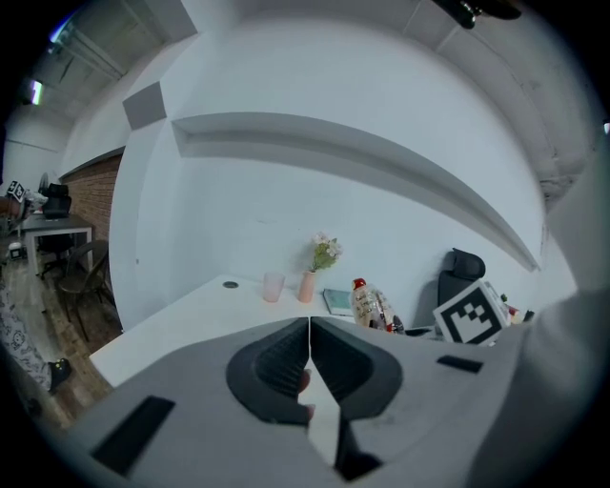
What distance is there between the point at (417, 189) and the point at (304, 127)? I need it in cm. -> roughly 65.0 cm
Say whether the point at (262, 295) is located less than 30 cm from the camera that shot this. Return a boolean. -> false
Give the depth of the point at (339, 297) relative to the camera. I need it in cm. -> roughly 58.5 cm
